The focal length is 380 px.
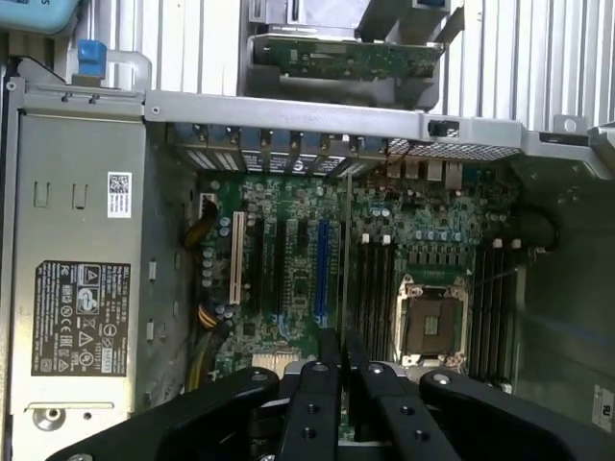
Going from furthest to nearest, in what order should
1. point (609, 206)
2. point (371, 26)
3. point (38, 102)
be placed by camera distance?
1. point (371, 26)
2. point (609, 206)
3. point (38, 102)

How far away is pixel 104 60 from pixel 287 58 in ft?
0.546

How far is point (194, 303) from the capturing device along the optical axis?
1.172ft

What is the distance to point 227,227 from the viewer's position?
35.9 centimetres

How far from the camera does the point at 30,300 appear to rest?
205 mm

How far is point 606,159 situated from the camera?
0.829ft

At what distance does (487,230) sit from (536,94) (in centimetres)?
16.9

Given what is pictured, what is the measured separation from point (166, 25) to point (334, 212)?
0.249 metres

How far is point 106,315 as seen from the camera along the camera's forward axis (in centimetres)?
21.1

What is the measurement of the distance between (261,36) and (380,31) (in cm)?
12.6

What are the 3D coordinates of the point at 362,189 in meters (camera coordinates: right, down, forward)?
(0.055, -0.045, 0.373)

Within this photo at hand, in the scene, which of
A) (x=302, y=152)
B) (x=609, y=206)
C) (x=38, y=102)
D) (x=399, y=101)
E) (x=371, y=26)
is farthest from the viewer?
(x=399, y=101)

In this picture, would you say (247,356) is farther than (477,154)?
Yes

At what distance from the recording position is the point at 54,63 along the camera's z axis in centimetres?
35.8

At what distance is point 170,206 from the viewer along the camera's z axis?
272 millimetres

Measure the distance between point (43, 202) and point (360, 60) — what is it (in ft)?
0.877

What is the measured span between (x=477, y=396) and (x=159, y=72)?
15.31 inches

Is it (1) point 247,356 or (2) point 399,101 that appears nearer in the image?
(1) point 247,356

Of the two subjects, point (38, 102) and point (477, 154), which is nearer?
point (38, 102)

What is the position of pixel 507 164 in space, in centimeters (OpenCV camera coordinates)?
(20.3, -7.1, 37.9)

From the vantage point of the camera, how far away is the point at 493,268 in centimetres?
38.6

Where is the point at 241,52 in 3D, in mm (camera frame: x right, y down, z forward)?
(-65, -184, 378)

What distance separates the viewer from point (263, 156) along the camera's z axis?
11.29 inches
